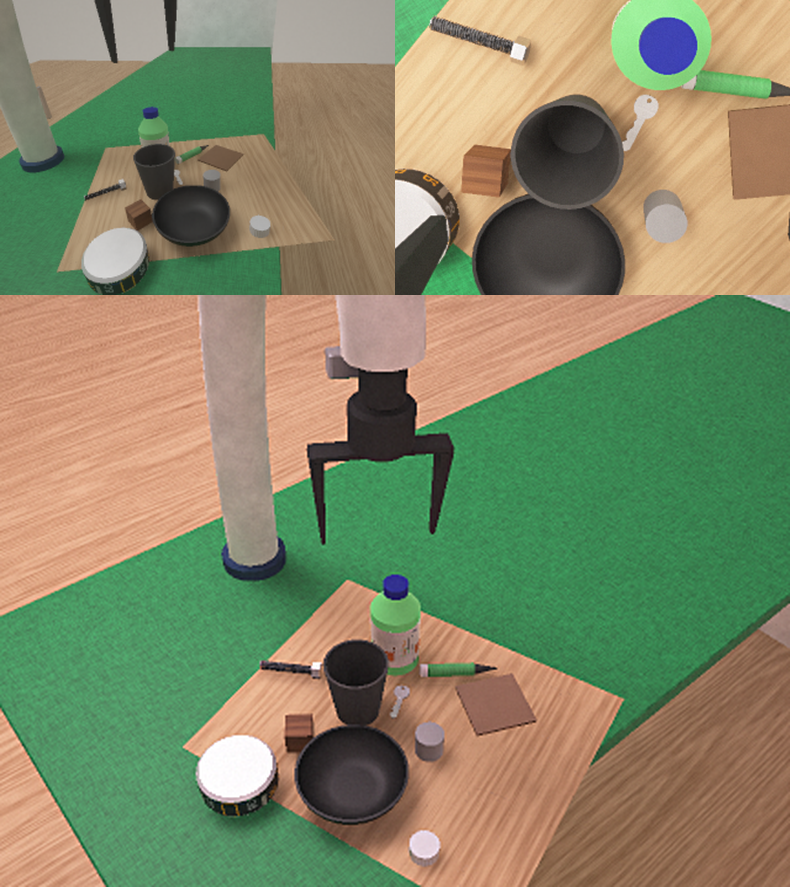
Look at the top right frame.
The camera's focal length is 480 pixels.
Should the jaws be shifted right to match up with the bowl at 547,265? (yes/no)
no
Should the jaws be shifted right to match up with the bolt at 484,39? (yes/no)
no
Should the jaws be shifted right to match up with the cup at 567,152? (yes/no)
no
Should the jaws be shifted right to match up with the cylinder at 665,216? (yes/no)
yes
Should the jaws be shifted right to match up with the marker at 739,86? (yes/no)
yes
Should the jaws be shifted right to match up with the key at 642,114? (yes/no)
yes
